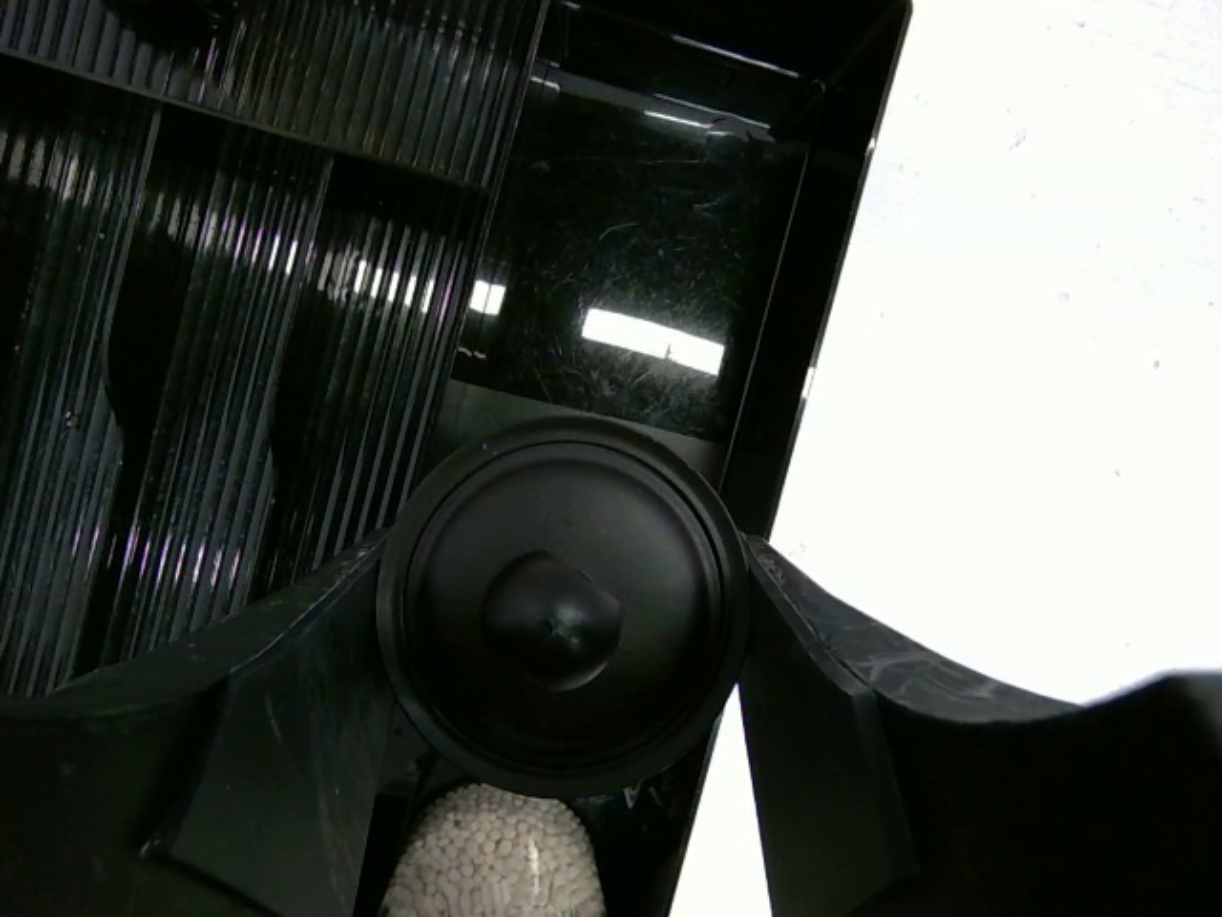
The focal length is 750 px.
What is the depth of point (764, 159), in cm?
22.8
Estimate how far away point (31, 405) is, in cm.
20.6
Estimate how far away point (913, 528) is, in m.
0.25
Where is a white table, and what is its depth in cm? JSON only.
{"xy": [1033, 346], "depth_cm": 24.7}
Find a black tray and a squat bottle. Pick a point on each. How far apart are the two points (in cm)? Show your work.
Black tray: at (820, 287), depth ≈ 19.2 cm
Squat bottle: at (556, 610), depth ≈ 10.7 cm
Difference across the image ≈ 9.2 cm
Depth difference = 19.2 - 10.7 = 8.5 cm
Straight-line distance = sqrt(difference across the image^2 + depth difference^2) = sqrt(9.2^2 + 8.5^2) = 12.5 cm
